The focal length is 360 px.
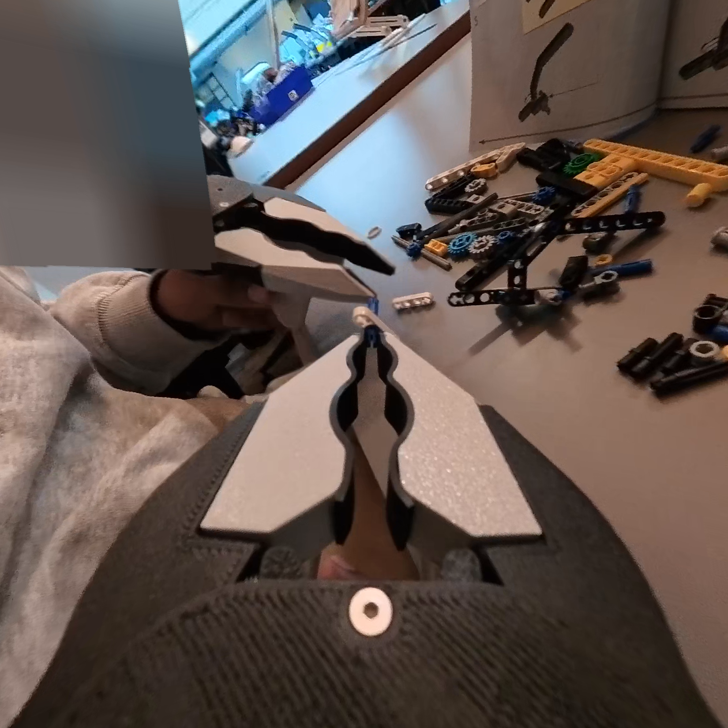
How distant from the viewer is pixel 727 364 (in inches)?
4.65

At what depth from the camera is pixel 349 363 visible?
0.112m

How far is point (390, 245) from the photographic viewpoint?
0.325 metres

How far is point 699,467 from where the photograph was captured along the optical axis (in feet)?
0.356

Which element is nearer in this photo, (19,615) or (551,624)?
(551,624)

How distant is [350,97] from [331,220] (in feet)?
2.614

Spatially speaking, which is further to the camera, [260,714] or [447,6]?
[447,6]

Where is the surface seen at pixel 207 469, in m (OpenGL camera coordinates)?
(-0.033, -0.023, -0.077)

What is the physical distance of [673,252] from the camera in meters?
0.160

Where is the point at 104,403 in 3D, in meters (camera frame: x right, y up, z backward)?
(-0.165, -0.025, -0.231)

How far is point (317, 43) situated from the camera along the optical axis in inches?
181.66

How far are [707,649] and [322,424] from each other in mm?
111

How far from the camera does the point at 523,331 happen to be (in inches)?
7.07

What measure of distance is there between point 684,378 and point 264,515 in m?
0.144

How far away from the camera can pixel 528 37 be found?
25.2 centimetres

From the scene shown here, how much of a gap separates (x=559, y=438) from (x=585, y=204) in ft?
0.499

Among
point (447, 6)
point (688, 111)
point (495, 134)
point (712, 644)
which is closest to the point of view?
point (712, 644)

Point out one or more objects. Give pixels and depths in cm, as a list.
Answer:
- grey table [634, 463]: 11.9 cm
- green gear [580, 164]: 22.9 cm
- small white beam [412, 301]: 24.0 cm
- short pale grey beam [363, 315]: 14.7 cm
- yellow T-shaped beam assembly [651, 169]: 19.5 cm
- light grey sleeve [110, 323]: 28.4 cm
